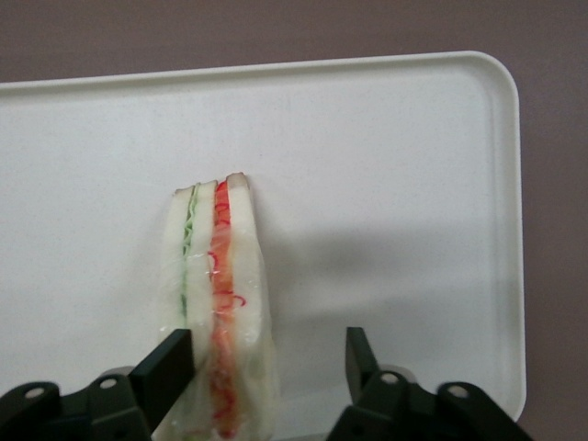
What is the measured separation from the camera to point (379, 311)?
0.24 metres

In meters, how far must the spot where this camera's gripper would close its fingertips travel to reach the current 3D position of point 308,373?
0.10

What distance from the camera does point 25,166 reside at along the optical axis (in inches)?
8.35

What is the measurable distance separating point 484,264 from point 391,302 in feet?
0.23

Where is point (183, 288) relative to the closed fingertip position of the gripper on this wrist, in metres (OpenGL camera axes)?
(-0.042, 0.022, -0.008)

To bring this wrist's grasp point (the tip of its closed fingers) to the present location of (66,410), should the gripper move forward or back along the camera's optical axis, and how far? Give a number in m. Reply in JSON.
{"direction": "back", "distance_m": 0.062}

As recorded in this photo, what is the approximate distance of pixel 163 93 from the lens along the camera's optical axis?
216mm

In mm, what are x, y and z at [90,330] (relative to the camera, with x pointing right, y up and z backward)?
(-131, -67, -225)

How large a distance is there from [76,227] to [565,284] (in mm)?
334

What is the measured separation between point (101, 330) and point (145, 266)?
5.0cm

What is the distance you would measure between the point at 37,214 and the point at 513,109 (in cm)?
31.0

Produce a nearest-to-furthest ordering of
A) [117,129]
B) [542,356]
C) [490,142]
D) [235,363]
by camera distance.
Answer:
[235,363]
[117,129]
[490,142]
[542,356]

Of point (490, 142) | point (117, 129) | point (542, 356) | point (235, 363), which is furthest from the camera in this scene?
point (542, 356)

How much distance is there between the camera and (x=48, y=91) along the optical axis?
8.24 inches

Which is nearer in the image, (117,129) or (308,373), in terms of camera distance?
(117,129)

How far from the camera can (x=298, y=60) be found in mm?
222

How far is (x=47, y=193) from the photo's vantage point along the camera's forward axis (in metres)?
0.21

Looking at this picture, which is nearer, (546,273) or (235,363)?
(235,363)

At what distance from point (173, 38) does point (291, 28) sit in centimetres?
7.2

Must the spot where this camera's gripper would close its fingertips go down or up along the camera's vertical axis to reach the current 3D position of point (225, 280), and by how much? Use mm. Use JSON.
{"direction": "up", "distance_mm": 26}

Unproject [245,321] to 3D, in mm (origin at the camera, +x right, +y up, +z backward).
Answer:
(-22, -42, -156)

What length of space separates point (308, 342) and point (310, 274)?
4.7 cm

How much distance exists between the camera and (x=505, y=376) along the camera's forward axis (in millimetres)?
257

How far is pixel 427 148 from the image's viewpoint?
0.769 ft

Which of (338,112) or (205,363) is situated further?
(338,112)

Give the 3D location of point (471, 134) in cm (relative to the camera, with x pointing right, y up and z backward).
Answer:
(11.7, 6.0, -23.6)

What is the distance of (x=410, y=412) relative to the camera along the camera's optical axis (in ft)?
0.34
